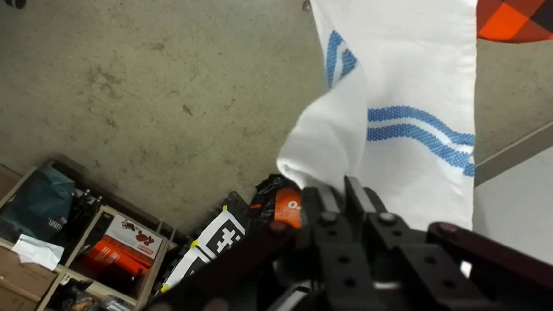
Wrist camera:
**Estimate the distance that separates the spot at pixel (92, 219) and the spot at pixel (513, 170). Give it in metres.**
approx 1.737 metres

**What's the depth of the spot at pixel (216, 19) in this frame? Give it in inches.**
47.1 inches or so.

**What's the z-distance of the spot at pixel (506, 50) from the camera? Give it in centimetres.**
Close to 113.9 centimetres.

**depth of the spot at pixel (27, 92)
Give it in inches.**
I'd say 55.6 inches.

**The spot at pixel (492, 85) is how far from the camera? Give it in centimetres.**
I'd estimate 122.0 centimetres.

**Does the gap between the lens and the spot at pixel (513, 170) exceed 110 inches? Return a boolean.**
false

